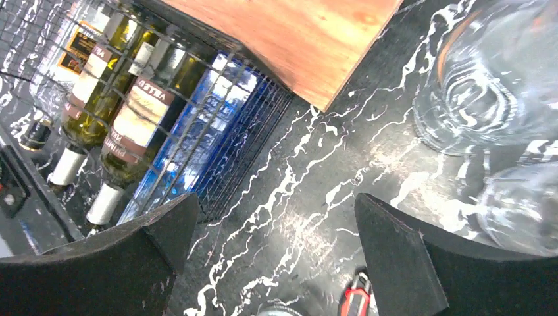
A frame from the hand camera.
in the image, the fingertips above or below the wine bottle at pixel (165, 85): below
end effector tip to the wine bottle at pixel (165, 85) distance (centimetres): 25.6
